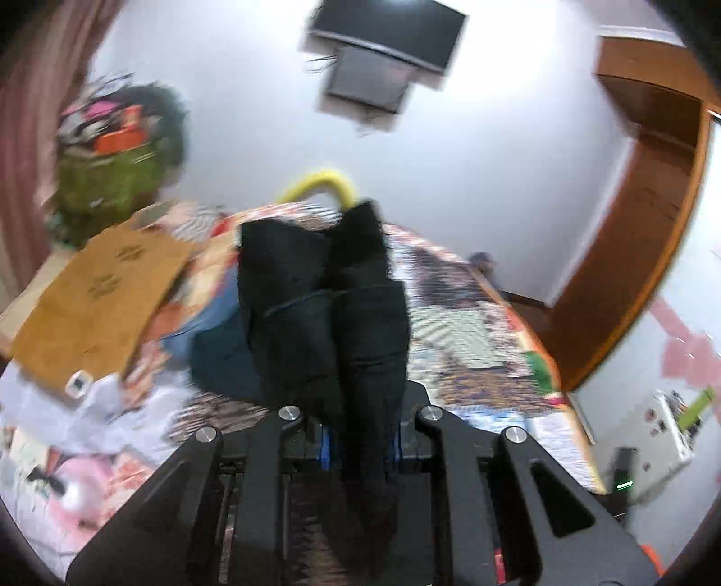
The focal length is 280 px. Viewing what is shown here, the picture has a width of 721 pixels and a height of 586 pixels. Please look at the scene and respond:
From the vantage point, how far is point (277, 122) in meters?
1.201

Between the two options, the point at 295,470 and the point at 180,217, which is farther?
the point at 180,217

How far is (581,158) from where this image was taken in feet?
4.537

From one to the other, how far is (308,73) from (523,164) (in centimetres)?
138.4

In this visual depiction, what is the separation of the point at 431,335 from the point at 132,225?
964mm

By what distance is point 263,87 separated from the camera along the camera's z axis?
1068 millimetres

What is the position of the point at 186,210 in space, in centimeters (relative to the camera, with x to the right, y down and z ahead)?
(-62.1, -28.4, 81.2)

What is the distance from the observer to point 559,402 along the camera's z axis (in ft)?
1.563

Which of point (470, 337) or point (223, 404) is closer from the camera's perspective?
point (223, 404)

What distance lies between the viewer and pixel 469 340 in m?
0.621

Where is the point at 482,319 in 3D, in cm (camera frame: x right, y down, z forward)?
(31.8, 7.6, 68.0)

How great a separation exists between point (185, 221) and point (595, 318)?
258.9 centimetres

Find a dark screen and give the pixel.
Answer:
[382,50]

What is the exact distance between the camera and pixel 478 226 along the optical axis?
1.690 meters

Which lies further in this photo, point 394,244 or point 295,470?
point 394,244

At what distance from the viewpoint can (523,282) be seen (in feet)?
6.680

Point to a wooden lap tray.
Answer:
[99, 307]

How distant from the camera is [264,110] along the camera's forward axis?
114.8cm

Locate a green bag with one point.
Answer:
(108, 180)

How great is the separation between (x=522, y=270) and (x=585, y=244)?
69.7cm
